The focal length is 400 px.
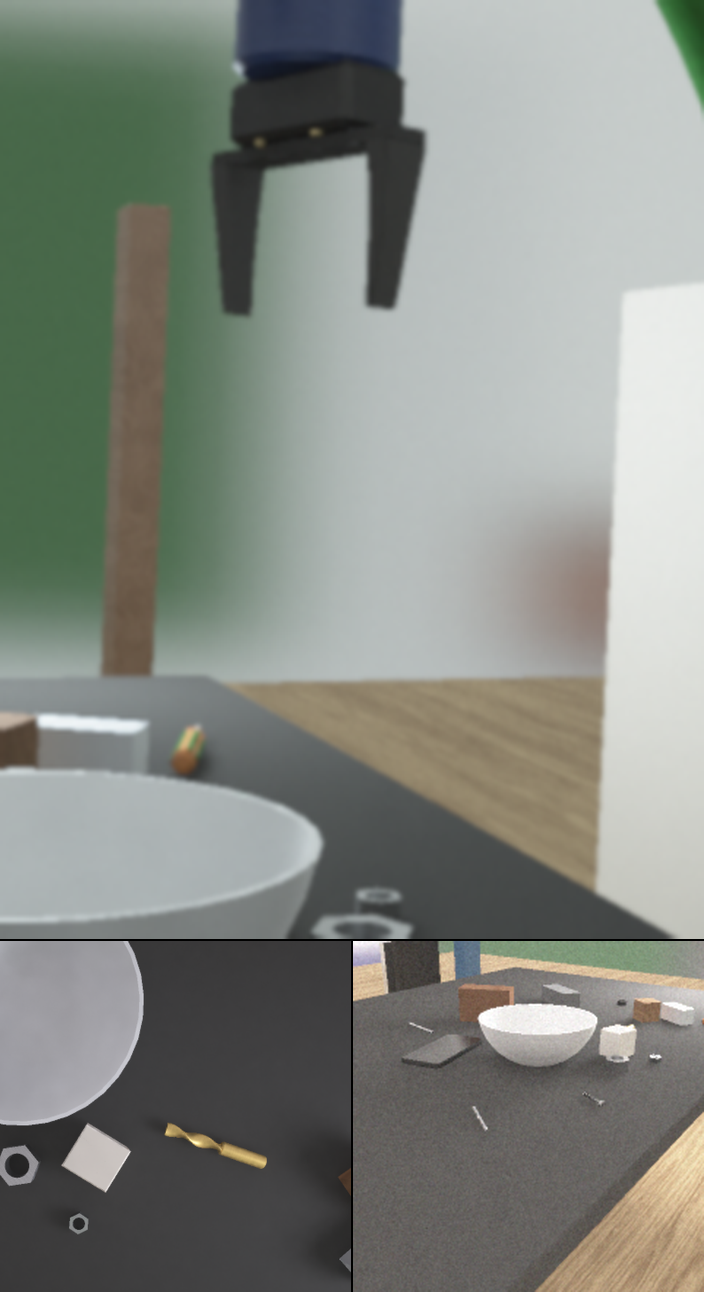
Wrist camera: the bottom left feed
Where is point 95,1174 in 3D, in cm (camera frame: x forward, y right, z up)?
(30.9, -6.3, -4.6)

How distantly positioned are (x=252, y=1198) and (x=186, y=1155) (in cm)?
7.2

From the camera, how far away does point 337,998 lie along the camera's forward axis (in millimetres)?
391

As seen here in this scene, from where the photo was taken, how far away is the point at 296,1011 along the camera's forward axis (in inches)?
15.12

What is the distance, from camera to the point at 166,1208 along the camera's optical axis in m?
0.364

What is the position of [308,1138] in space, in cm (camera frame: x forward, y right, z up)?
(38.8, 11.6, -2.0)

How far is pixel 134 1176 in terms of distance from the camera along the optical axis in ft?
1.174

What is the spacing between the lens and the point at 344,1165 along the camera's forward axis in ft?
1.295

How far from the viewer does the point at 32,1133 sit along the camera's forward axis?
339 mm

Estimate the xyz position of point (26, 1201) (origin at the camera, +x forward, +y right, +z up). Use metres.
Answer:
(0.339, -0.132, -0.076)

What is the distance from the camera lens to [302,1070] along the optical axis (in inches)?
15.19

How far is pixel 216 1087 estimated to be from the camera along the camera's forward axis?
371 millimetres

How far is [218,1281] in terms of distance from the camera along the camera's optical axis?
0.374 meters

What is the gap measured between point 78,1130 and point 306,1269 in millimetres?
241
